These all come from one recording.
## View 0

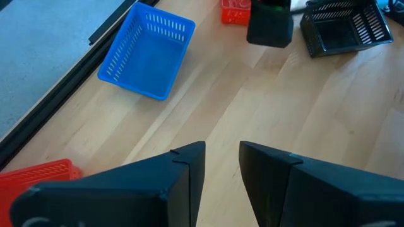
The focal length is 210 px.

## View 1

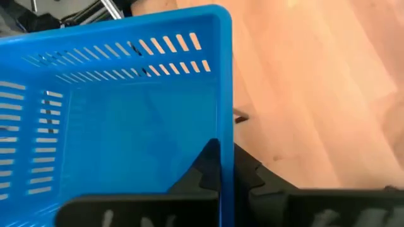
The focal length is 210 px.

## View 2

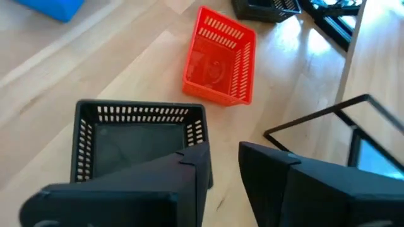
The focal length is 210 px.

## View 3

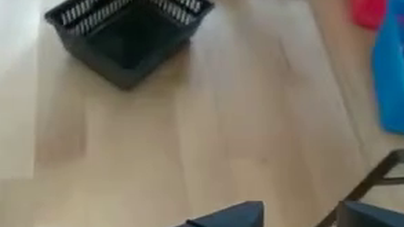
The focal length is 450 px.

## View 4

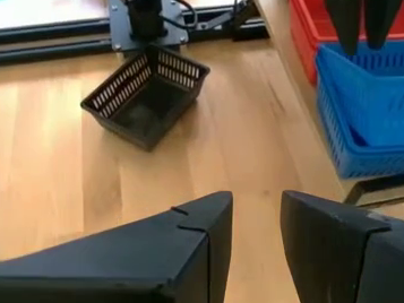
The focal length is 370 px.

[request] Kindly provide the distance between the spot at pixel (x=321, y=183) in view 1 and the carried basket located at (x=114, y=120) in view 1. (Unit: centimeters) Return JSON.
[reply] {"answer_cm": 38.1}
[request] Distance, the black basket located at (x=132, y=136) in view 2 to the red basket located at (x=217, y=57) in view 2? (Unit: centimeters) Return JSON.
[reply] {"answer_cm": 22.1}
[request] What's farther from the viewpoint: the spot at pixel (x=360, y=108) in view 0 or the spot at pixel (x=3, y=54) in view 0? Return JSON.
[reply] {"answer": "spot at pixel (x=3, y=54) in view 0"}
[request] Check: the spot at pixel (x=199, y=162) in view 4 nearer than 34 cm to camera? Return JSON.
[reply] {"answer": false}
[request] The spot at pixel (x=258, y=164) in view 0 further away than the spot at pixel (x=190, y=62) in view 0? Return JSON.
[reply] {"answer": false}
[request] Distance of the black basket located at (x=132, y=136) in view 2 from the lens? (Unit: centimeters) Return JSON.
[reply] {"answer_cm": 29.2}
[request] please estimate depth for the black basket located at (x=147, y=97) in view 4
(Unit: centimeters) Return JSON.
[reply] {"answer_cm": 60.4}
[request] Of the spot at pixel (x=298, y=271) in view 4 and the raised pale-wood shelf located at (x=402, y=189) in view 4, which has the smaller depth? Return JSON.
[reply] {"answer": "spot at pixel (x=298, y=271) in view 4"}
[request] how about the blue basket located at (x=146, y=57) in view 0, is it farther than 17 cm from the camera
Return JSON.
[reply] {"answer": true}
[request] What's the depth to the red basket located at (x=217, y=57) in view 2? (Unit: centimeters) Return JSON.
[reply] {"answer_cm": 40.0}
